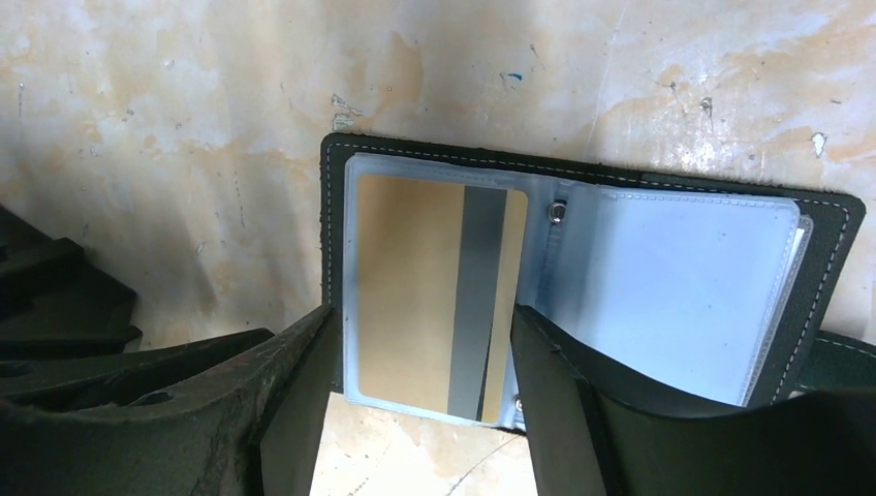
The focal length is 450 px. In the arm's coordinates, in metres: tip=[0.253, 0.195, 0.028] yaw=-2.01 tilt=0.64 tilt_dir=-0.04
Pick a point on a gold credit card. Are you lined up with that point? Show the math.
Gold credit card: at (413, 289)
Spot straight below the gripper: (429, 308)
Error right in the image ≈ -0.005 m
Error up in the image ≈ 0.006 m
Image right, in the arm's axes = (cos(yaw), sin(yaw)) = (cos(-2.01), sin(-2.01)) = (-0.425, -0.905)
Image up, in the arm's axes = (-sin(yaw), cos(yaw)) = (0.905, -0.425)
Move = error right × image right + error up × image up = -0.005 × (-0.425, -0.905) + 0.006 × (0.905, -0.425) = (0.008, 0.002) m
New position = tip + move = (0.253, 0.195) + (0.008, 0.002) = (0.261, 0.197) m
Length of the move = √(0.008² + 0.002²) = 0.008 m
Lined up (within 0.02 m)? 0.008 < 0.02, so yes
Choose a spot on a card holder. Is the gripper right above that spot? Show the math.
Card holder: at (620, 289)
Spot straight below the gripper: (429, 308)
Error right in the image ≈ 0.060 m
Error up in the image ≈ 0.014 m
Image right, in the arm's axes = (cos(yaw), sin(yaw)) = (cos(-2.01), sin(-2.01)) = (-0.425, -0.905)
Image up, in the arm's axes = (-sin(yaw), cos(yaw)) = (0.905, -0.425)
Move = error right × image right + error up × image up = 0.060 × (-0.425, -0.905) + 0.014 × (0.905, -0.425) = (-0.013, -0.060) m
New position = tip + move = (0.253, 0.195) + (-0.013, -0.060) = (0.240, 0.135) m
Length of the move = √((-0.013)² + (-0.060)²) = 0.061 m
Lined up (within 0.02 m)? 0.061 ≥ 0.02, so no
